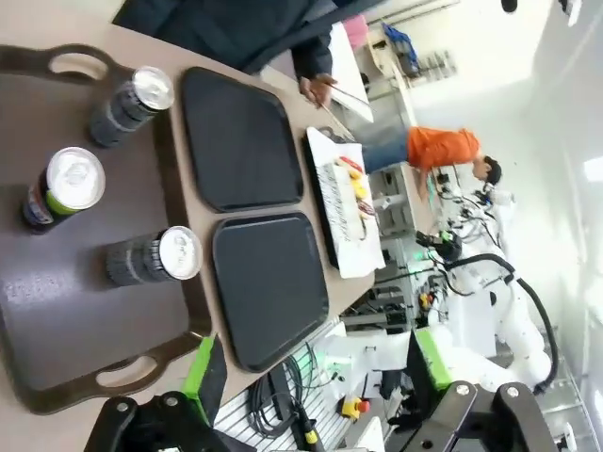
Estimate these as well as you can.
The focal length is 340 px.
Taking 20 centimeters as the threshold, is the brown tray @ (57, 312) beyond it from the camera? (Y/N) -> Y.
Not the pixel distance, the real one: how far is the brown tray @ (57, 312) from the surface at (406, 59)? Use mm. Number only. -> 5224
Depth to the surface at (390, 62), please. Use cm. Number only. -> 430.7
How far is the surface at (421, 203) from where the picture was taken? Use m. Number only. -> 2.803
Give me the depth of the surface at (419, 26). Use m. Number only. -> 4.124
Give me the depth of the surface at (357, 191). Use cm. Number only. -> 97.2
